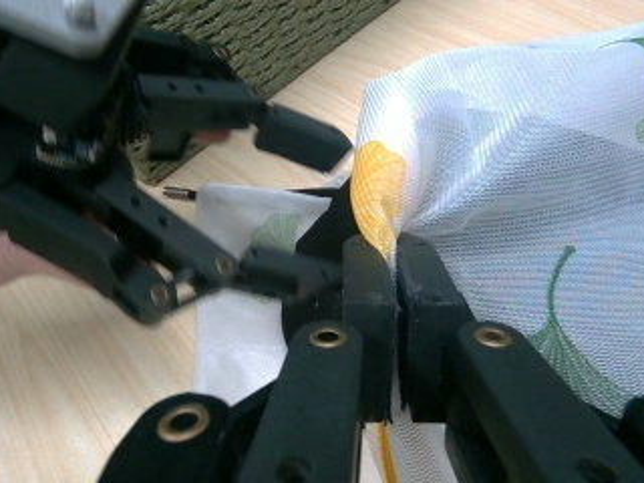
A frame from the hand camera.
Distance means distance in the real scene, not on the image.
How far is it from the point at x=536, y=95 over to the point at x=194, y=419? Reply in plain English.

Estimated: 16.7 centimeters.

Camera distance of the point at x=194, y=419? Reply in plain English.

Roughly 6.1 centimeters from the viewpoint.

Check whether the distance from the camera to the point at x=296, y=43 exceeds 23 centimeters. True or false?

True.

